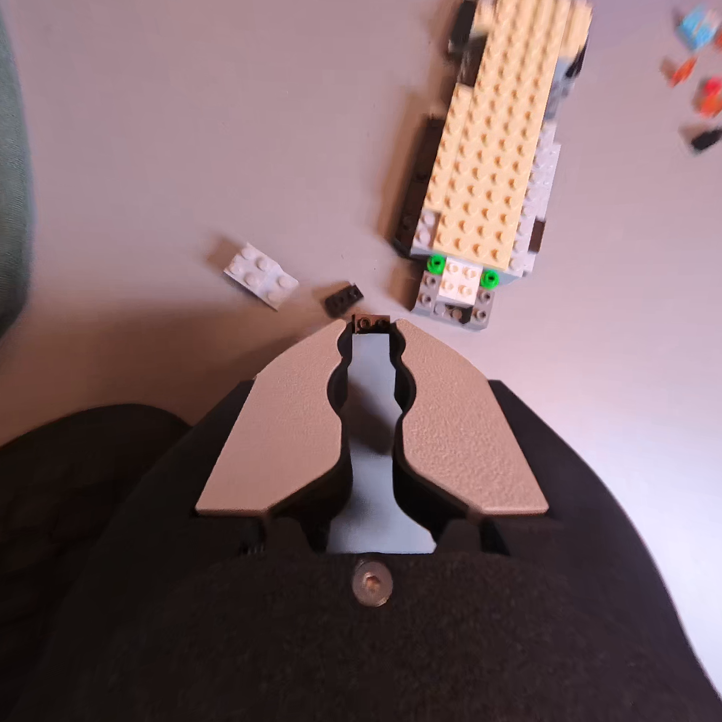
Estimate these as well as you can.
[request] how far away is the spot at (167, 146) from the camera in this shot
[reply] 155 mm
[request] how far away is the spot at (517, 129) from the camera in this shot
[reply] 137 mm
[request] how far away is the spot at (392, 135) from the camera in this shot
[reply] 157 mm
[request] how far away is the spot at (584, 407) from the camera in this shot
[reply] 153 mm
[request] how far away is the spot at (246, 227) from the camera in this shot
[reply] 154 mm
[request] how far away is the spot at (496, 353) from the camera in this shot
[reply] 154 mm
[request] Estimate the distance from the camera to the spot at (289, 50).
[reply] 158 mm
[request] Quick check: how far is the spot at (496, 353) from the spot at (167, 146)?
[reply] 179 mm
